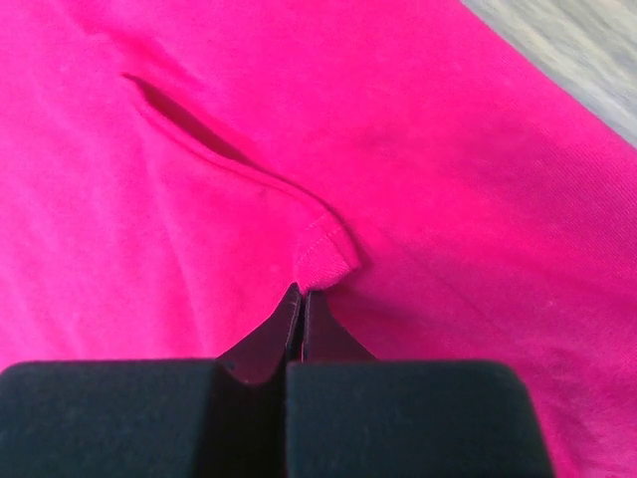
> How far away from the viewer does point [563, 168] sit?
It's 10.9 centimeters away.
> Which object lies further away from the lens, point [529, 137] or point [11, 210]?
Point [11, 210] is the farther one.
> Can you tell how far point [450, 129] is from the camera?
11.7 centimeters from the camera.
> Relative to the camera, is point [449, 313] nearer than point [77, 289]? (Y/N)
Y.
